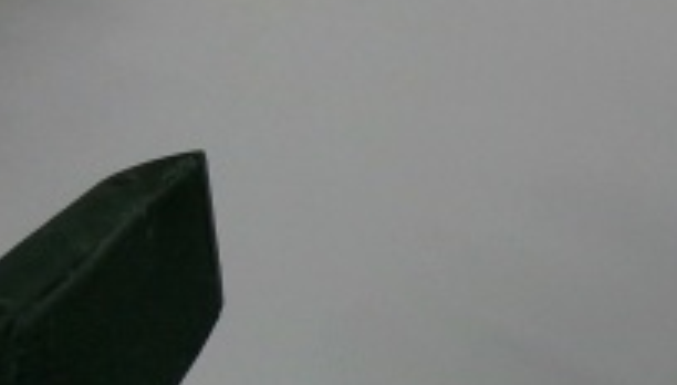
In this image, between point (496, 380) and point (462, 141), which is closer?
point (496, 380)

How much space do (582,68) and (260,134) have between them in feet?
0.444

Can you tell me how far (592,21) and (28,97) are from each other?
0.255 metres

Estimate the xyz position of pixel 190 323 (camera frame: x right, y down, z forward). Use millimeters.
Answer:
(-15, 14, 85)

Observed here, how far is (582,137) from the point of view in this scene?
261mm

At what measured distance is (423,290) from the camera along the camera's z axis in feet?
0.761

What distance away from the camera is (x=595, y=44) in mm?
297

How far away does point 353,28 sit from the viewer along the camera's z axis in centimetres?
34.1

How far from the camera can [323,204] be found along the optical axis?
0.267 meters

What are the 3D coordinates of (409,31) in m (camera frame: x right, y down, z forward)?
(0.033, -0.074, 0.329)

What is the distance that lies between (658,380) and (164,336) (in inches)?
6.26

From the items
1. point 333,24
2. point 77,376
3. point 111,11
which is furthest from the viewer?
point 111,11

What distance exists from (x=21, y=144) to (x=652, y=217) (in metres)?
0.253

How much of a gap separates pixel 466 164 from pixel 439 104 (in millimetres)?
36

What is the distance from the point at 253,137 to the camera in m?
0.300

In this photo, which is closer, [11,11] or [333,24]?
[333,24]

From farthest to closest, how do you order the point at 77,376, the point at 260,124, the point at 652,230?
the point at 260,124 → the point at 652,230 → the point at 77,376

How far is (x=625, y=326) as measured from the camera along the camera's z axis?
206 millimetres

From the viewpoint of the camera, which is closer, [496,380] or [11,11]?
[496,380]

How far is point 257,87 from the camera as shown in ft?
1.058

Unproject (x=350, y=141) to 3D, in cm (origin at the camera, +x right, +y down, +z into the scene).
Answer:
(0.6, -2.0, 28.7)

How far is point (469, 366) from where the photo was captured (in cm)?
21.0

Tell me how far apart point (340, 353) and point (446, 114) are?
108 mm
